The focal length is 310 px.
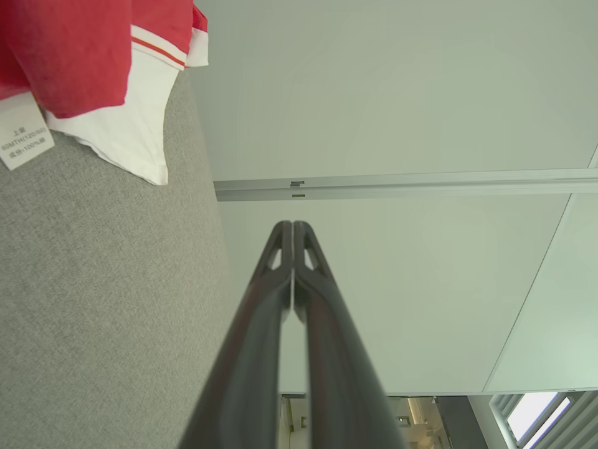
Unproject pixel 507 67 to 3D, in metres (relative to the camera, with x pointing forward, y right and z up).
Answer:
(0.631, 0.436, 0.329)

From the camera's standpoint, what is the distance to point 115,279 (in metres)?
0.216

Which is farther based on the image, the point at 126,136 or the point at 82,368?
the point at 126,136

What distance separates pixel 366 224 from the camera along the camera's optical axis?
86.8 cm

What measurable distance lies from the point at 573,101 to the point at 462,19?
1.034 feet

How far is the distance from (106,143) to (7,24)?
0.108 meters

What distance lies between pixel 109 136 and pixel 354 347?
0.219 metres

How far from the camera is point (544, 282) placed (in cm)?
92.2

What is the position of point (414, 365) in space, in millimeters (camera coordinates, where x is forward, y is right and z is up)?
(1184, 437, -535)

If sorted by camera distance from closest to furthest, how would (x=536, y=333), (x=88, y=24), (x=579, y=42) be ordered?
(x=88, y=24) < (x=579, y=42) < (x=536, y=333)

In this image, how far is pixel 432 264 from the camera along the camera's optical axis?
928 millimetres

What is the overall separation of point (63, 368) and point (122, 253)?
0.082m

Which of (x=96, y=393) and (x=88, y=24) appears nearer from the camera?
(x=88, y=24)

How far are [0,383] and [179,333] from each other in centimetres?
18.5

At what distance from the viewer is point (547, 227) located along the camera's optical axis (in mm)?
826

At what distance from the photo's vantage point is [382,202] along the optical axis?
828 millimetres

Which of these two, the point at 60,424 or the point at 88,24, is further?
the point at 60,424

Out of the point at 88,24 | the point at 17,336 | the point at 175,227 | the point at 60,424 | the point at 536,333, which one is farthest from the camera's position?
the point at 536,333

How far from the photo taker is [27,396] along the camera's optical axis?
151 millimetres

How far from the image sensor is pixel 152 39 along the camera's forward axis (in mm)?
240

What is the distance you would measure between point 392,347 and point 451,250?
0.469m

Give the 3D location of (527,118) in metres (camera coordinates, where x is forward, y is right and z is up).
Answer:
(0.686, 0.514, 0.237)

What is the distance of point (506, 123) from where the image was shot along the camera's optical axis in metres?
0.695
